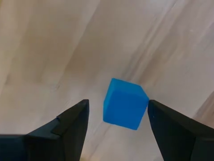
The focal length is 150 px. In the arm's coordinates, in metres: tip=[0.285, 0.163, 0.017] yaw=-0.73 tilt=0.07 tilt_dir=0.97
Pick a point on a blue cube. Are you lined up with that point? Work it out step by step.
Blue cube: at (125, 103)
Spot straight below the gripper: (121, 107)
Gap right in the image ≈ 0.003 m
Gap up in the image ≈ 0.003 m
Image right, in the arm's axes = (cos(yaw), sin(yaw)) = (cos(-0.73), sin(-0.73)) = (0.745, -0.667)
Image up, in the arm's axes = (-sin(yaw), cos(yaw)) = (0.667, 0.745)
Move = gap right × image right + gap up × image up = 0.003 × (0.745, -0.667) + 0.003 × (0.667, 0.745) = (0.004, 0.000) m
Target = tip + move = (0.285, 0.163) + (0.004, 0.000) = (0.289, 0.163) m
Distance to move = √(0.004² + 0.000²) = 0.004 m
Lined up (within 0.02 m)? 0.004 < 0.02, so yes
